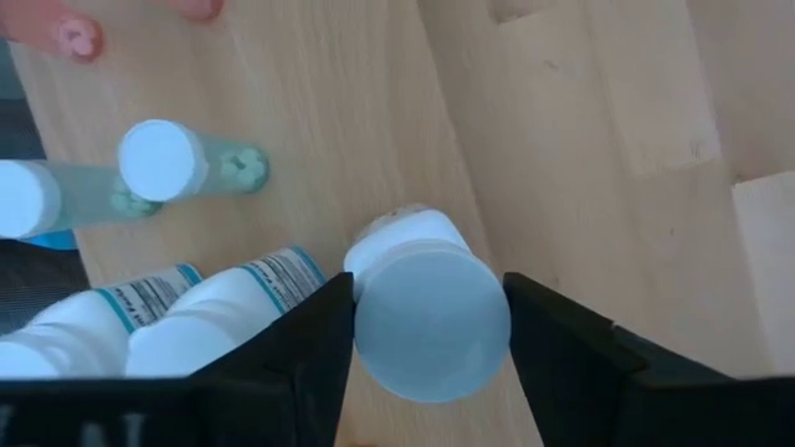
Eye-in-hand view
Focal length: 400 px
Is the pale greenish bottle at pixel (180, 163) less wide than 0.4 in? no
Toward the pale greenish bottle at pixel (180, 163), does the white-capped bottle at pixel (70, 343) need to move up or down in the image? up
